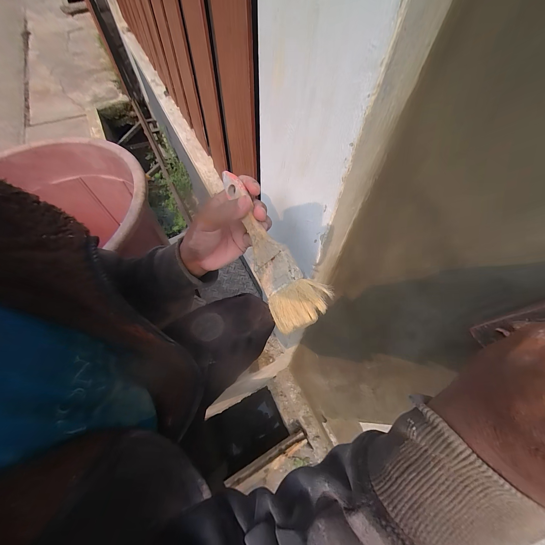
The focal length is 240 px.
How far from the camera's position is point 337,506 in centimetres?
14.8

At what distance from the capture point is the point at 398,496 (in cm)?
12.6

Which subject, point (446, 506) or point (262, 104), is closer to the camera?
point (446, 506)

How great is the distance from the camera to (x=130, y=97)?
1.991m

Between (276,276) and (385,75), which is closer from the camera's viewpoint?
(385,75)

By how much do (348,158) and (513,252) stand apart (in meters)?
0.123

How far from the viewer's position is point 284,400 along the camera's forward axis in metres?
0.985

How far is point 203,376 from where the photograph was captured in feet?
1.577

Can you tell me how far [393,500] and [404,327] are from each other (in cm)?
16.5

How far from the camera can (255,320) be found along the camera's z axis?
55.3cm

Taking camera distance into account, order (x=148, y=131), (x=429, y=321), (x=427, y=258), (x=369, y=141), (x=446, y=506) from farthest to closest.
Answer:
(x=148, y=131) → (x=429, y=321) → (x=427, y=258) → (x=369, y=141) → (x=446, y=506)

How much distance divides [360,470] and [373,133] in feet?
0.749

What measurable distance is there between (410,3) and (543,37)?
2.54 inches

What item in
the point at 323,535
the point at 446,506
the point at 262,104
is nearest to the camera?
the point at 446,506

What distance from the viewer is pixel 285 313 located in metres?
0.228

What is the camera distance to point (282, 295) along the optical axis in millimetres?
229

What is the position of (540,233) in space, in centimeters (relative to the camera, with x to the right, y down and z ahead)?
(14.9, -2.2, 13.1)

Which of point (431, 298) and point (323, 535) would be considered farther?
point (431, 298)

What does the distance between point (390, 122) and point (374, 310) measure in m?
0.200

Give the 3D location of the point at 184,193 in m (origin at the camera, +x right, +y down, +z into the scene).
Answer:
(-0.580, -0.516, 1.556)

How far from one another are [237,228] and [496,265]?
24.2 centimetres

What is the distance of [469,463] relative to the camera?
109 mm

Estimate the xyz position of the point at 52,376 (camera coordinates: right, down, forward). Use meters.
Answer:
(-0.180, 0.086, 0.194)
